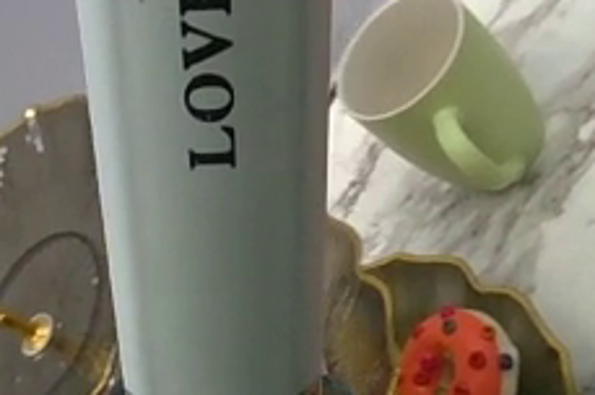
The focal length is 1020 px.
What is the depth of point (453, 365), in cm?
49.5
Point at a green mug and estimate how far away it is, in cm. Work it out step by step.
Pixel: (411, 45)
Opposite edges: (368, 21), (522, 175)
Size in pixels = √((522 - 368)² + (175 - 21)²) = 218 px
True size ≈ 12.0 cm
Depth = focal length · true size / size in pixels = 1020 · 12.0 / 218 = 56.1 cm
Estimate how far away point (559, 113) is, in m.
0.578
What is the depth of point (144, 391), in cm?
11.7
